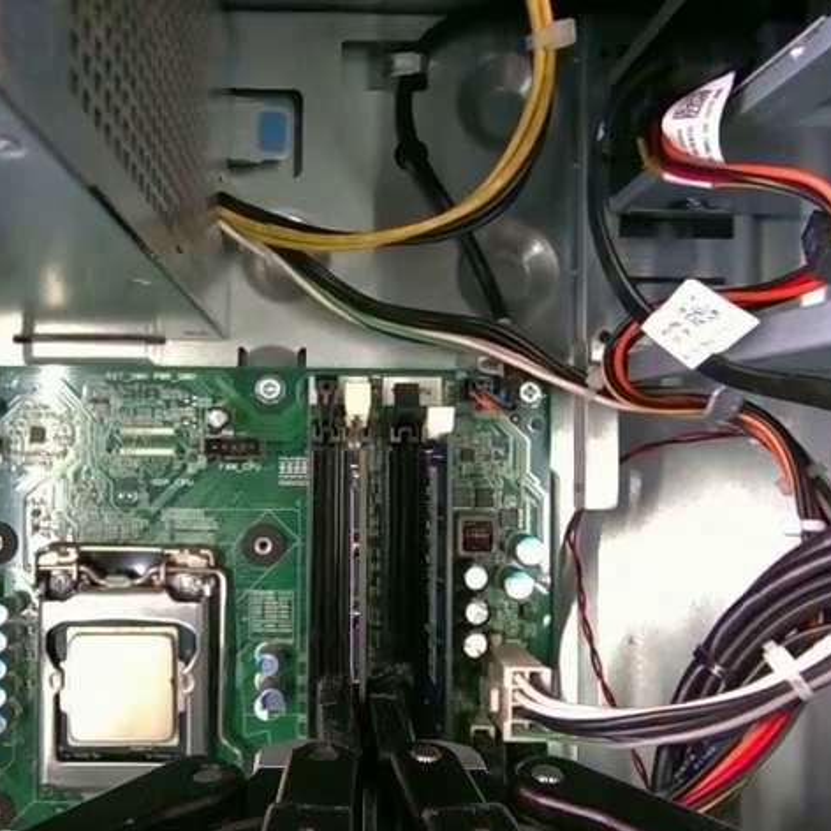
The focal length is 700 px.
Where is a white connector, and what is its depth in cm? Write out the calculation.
Position in the image: (509, 664)
Opposite edges: (507, 742), (522, 644)
Size in pixels = √((522 - 507)² + (742 - 644)²) = 99 px
Actual size ≈ 2.4 cm
Depth = focal length · actual size / size in pixels = 700 · 2.4 / 99 = 17.0 cm
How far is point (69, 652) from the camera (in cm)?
18.8
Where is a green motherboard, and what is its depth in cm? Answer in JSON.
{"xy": [36, 576], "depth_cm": 19.1}
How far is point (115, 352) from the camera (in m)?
0.198
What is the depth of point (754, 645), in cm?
14.6
